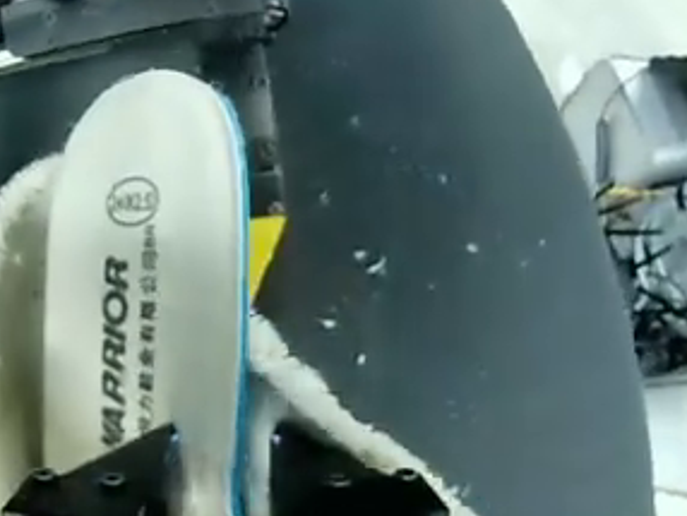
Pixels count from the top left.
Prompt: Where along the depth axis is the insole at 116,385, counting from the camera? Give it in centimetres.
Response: 11.2 cm

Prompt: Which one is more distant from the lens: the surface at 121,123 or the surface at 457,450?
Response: the surface at 457,450

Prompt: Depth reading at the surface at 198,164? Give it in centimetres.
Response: 12.0 cm

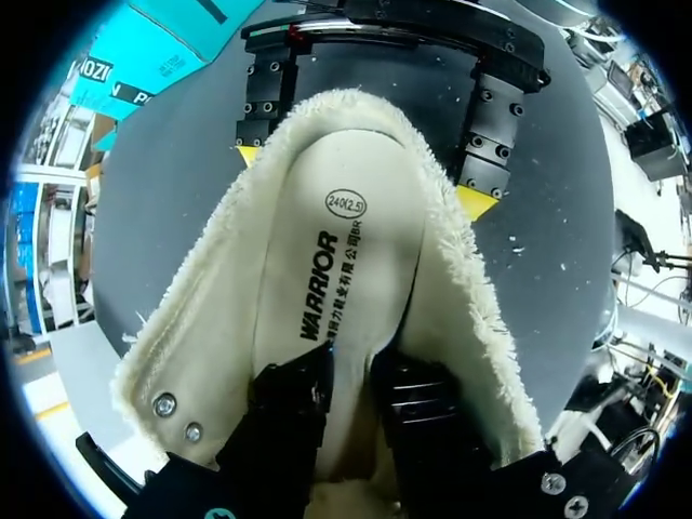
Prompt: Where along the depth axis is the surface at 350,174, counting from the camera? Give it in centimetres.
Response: 8.8 cm

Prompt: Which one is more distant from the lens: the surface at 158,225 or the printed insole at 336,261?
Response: the surface at 158,225

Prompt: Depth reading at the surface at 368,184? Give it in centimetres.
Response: 8.8 cm

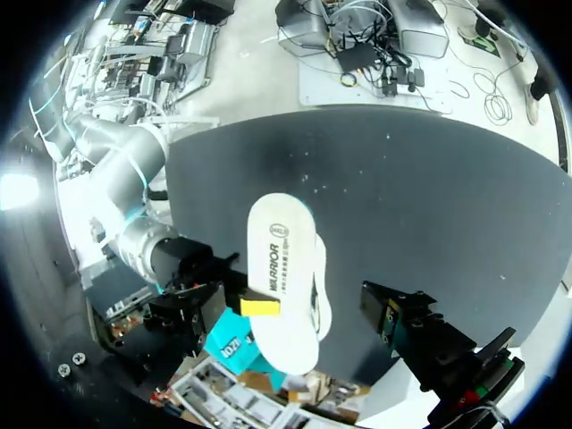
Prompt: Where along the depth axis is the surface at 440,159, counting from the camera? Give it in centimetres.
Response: 18.0 cm

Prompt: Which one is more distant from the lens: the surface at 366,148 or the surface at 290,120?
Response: the surface at 290,120

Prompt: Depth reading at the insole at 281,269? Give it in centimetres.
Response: 16.9 cm

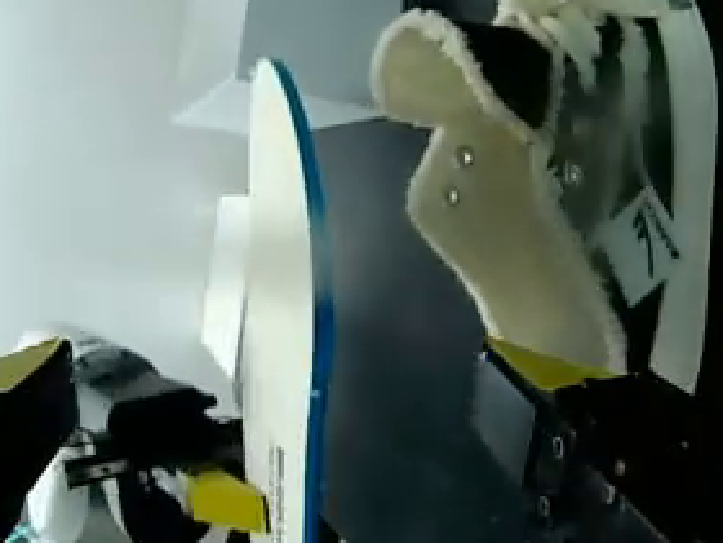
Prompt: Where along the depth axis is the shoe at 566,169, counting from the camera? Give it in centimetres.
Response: 16.8 cm

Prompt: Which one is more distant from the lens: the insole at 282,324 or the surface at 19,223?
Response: the surface at 19,223

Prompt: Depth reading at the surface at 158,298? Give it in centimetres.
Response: 156.4 cm

